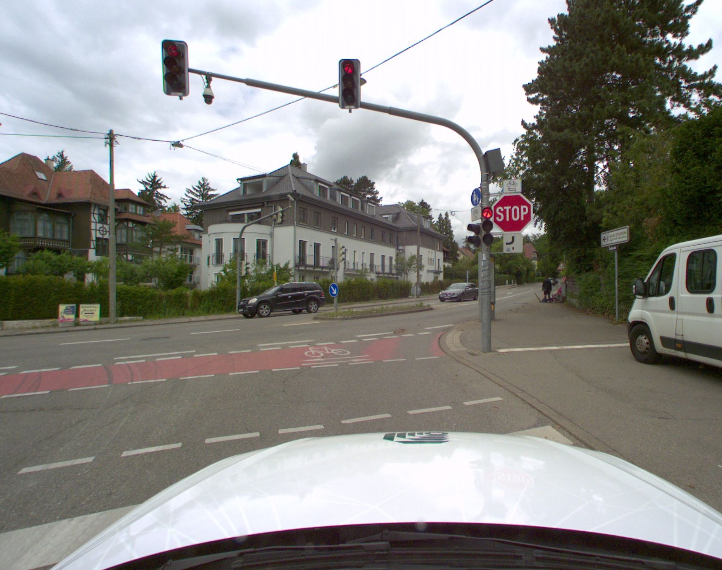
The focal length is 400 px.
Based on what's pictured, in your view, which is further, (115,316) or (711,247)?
(115,316)

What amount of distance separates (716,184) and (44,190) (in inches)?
2332

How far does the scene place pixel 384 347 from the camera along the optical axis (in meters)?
9.61

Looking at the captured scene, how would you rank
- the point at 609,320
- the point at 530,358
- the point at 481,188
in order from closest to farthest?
the point at 530,358 → the point at 481,188 → the point at 609,320

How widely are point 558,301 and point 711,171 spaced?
17.0 meters

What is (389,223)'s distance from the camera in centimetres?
5141

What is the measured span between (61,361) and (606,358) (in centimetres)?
1134

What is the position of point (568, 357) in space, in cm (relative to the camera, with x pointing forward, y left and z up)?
(750, -419, -144)

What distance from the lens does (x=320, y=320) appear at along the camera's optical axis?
1715cm

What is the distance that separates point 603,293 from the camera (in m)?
14.5

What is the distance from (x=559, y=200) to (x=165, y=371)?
678 inches

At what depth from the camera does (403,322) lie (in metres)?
15.4

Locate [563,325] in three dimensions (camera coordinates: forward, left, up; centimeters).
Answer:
(1222, -665, -132)

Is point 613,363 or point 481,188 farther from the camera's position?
point 481,188

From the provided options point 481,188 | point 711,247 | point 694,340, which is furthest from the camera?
point 481,188

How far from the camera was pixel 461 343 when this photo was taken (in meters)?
9.92

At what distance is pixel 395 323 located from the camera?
49.6 ft

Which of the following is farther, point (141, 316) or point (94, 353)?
point (141, 316)

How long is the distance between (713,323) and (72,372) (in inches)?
415

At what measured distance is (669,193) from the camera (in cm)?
998

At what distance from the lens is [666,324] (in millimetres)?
5983

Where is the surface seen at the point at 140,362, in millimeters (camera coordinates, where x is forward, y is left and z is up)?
(8844, 4463, -1567)

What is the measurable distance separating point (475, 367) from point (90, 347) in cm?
1018
